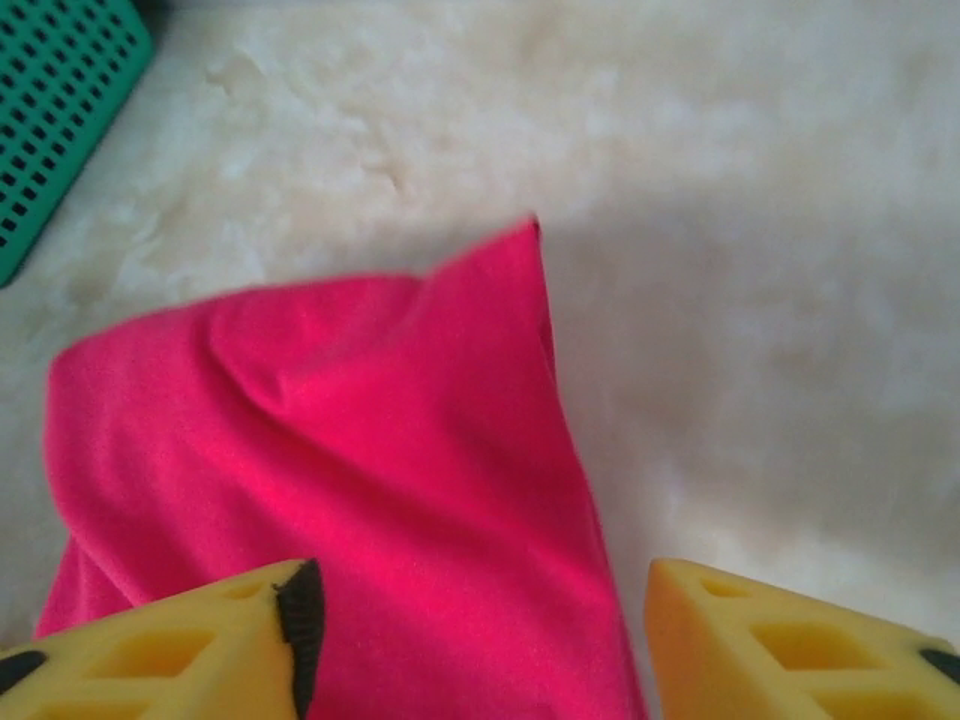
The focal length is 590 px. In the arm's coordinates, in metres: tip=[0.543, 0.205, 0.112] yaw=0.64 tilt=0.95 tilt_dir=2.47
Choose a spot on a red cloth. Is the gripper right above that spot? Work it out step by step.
Red cloth: at (491, 581)
Spot straight below the gripper: (571, 614)
Offset right in the image ≈ -0.020 m
Offset up in the image ≈ 0.009 m
Image right, in the arm's axes = (cos(yaw), sin(yaw)) = (cos(0.64), sin(0.64)) = (0.802, 0.597)
Image up, in the arm's axes = (-sin(yaw), cos(yaw)) = (-0.597, 0.802)
Move = offset right · image right + offset up · image up = -0.020 · (0.802, 0.597) + 0.009 · (-0.597, 0.802) = (-0.021, -0.005) m
New position = tip + move = (0.543, 0.205) + (-0.021, -0.005) = (0.522, 0.200) m
Length of the move = √((-0.021)² + (-0.005)²) = 0.022 m
Lined up (within 0.02 m)? 0.022 ≥ 0.02, so no
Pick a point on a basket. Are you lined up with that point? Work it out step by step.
Basket: at (75, 56)
Spot straight below the gripper: (571, 614)
Offset right in the image ≈ -0.258 m
Offset up in the image ≈ 0.297 m
Image right, in the arm's axes = (cos(yaw), sin(yaw)) = (cos(0.64), sin(0.64)) = (0.802, 0.597)
Image up, in the arm's axes = (-sin(yaw), cos(yaw)) = (-0.597, 0.802)
Move = offset right · image right + offset up · image up = -0.258 · (0.802, 0.597) + 0.297 · (-0.597, 0.802) = (-0.384, 0.084) m
New position = tip + move = (0.543, 0.205) + (-0.384, 0.084) = (0.159, 0.289) m
Length of the move = √((-0.384)² + 0.084²) = 0.393 m
Lined up (within 0.02 m)? 0.393 ≥ 0.02, so no
